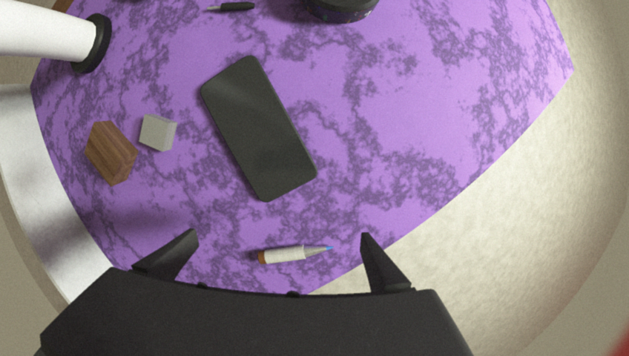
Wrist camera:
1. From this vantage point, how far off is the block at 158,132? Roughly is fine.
196mm.
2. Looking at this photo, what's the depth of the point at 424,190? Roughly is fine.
239mm.
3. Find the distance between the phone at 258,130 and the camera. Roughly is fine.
210mm.
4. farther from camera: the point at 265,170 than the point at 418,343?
Yep.
